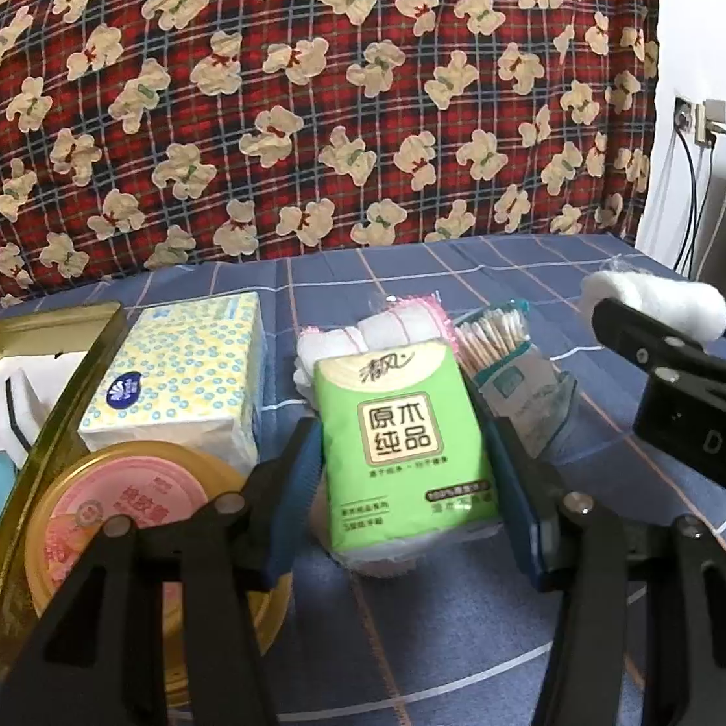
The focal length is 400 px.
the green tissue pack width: 0.046 m
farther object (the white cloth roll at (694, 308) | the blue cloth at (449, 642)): the white cloth roll
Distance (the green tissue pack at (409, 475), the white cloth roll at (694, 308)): 0.142 m
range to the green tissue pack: 0.102 m
